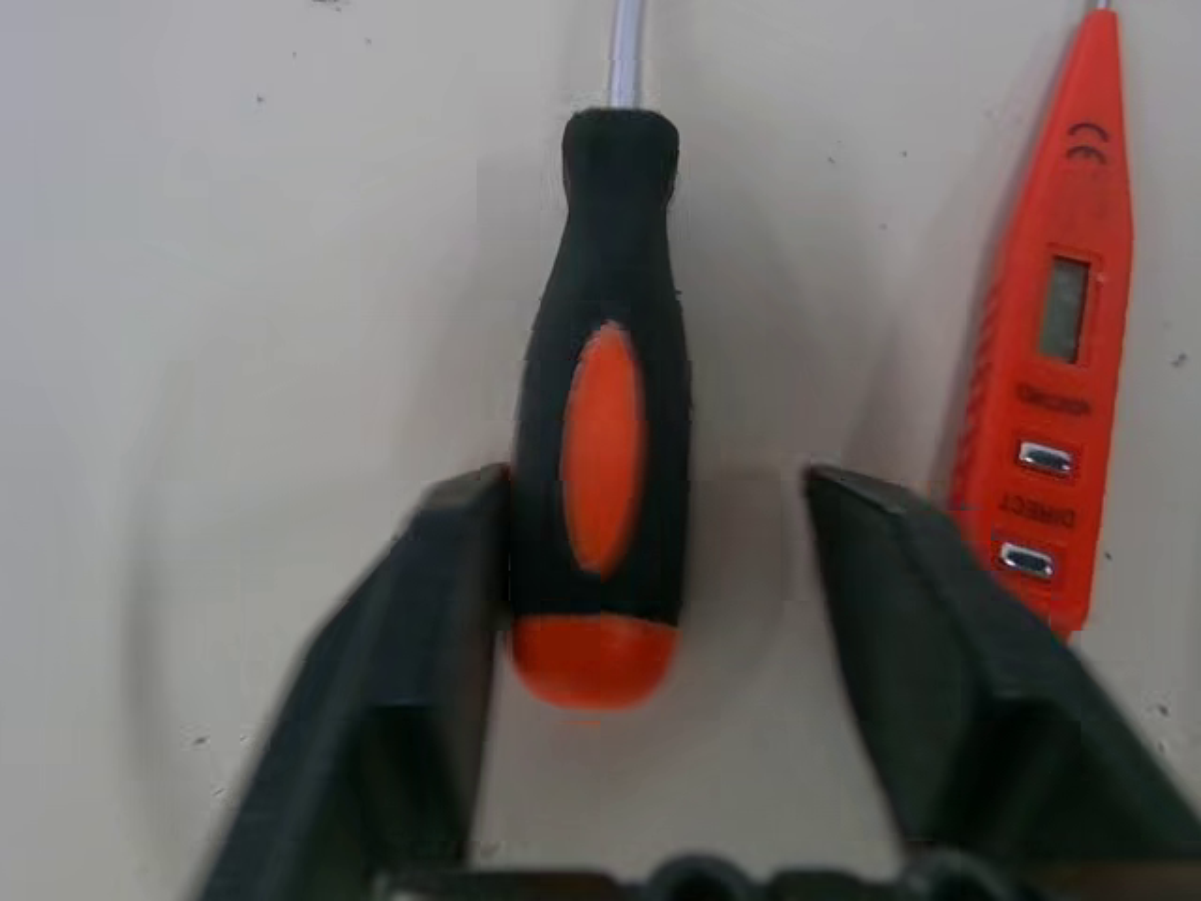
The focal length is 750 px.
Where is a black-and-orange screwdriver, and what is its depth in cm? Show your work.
Location: (601, 378)
Endpoints: (527, 351), (685, 355)
Span in pixels = sqrt((685 - 527)^2 + (355 - 351)^2) = 158 px
Real span: about 2.1 cm
Depth = focal length * real span / span in pixels = 750 * 2.1 / 158 = 10.0 cm
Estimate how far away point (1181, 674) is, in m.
0.09
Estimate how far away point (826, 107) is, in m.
0.12
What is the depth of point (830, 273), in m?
0.11
